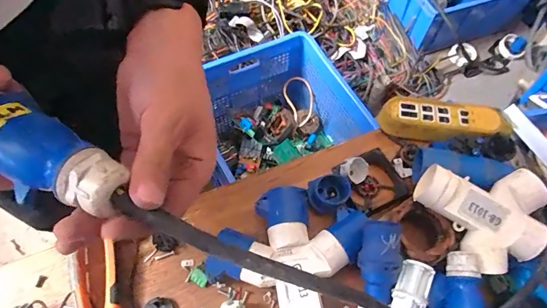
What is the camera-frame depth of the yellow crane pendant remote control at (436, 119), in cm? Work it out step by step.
Edge pixels: (377, 116), (512, 128)
Physical size parallel to the image plane ≈ 20.2 cm
Size in pixels = √((512 - 377)² + (128 - 116)²) = 136 px
Focal length ≈ 360 px
Depth = focal length × physical size / size in pixels = 360 × 20.2 / 136 = 53.5 cm
